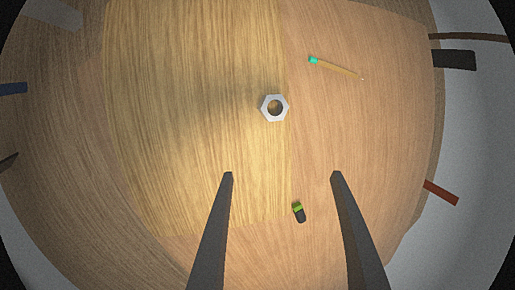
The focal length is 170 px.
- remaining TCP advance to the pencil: 16.1cm
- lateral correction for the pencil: Right
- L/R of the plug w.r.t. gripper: Right
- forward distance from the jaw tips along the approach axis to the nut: 11.2cm
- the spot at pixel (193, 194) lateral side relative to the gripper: Left
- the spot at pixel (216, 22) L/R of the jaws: Left
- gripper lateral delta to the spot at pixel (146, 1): Left: 16.7cm
